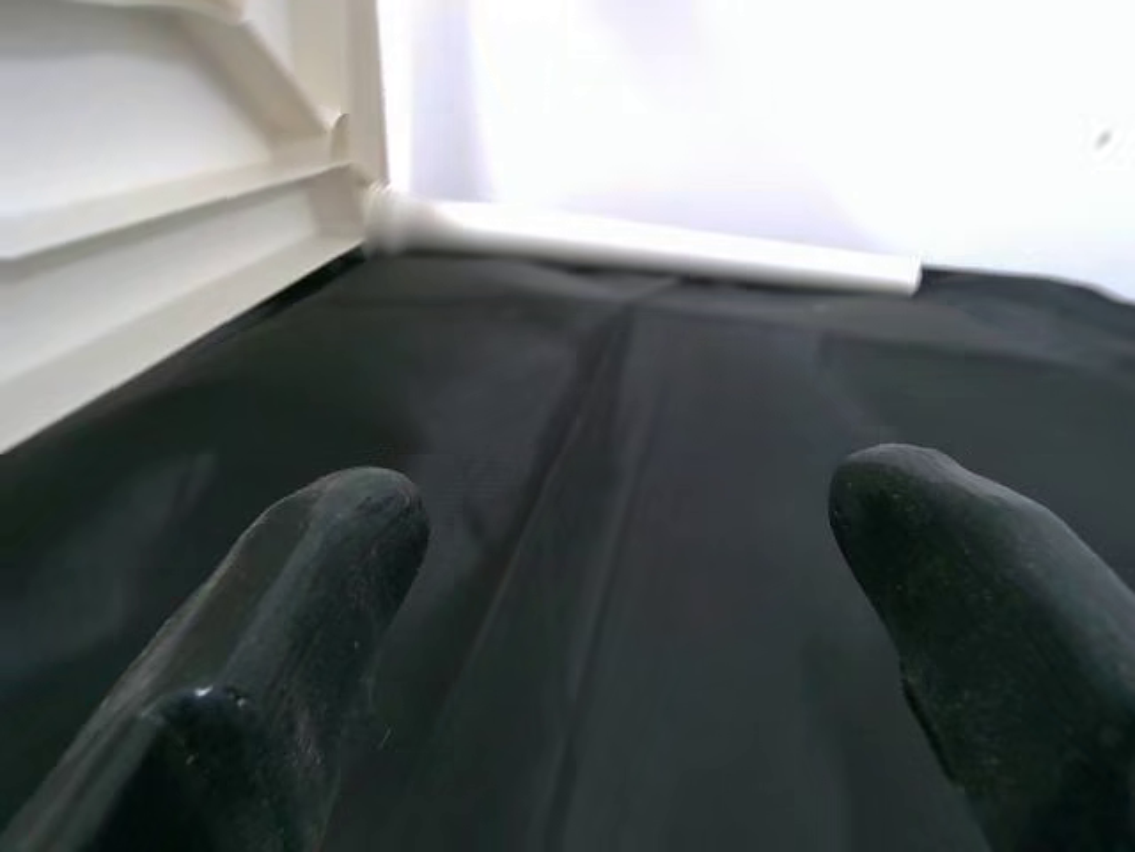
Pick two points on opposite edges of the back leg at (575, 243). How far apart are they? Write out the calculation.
True size ≈ 39.7 cm
Edge pixels: (367, 216), (917, 288)
Apparent size = √((917 - 367)² + (288 - 216)²) = 555 px
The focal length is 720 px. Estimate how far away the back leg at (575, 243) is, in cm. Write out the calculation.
Distance = focal length · true size / apparent size = 720 · 39.7 / 555 = 51.5 cm
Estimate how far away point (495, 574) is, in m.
0.172
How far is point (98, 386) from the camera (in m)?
0.265
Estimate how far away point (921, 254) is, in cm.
57.6
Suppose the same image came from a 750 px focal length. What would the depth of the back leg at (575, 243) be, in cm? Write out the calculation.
Distance = focal length · true size / apparent size = 750 · 39.7 / 555 = 53.6 cm
